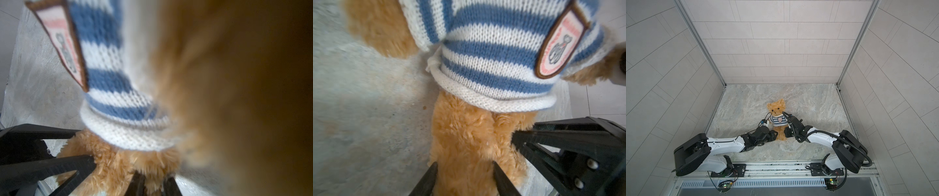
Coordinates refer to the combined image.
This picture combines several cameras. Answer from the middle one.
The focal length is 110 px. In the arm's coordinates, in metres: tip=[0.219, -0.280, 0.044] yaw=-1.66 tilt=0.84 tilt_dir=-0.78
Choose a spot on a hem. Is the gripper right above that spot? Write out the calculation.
Hem: at (490, 100)
Spot straight below the gripper: (462, 167)
Gap right in the image ≈ 0.003 m
Gap up in the image ≈ 0.050 m
Image right, in the arm's axes = (cos(yaw), sin(yaw)) = (cos(-1.66), sin(-1.66)) = (-0.089, -0.996)
Image up, in the arm's axes = (-sin(yaw), cos(yaw)) = (0.996, -0.089)
Move = gap right × image right + gap up × image up = 0.003 × (-0.089, -0.996) + 0.050 × (0.996, -0.089) = (0.050, -0.007) m
New position = tip + move = (0.219, -0.280) + (0.050, -0.007) = (0.269, -0.287) m
Length of the move = √(0.050² + (-0.007)²) = 0.050 m
Lined up (within 0.02 m)? 0.050 ≥ 0.02, so no
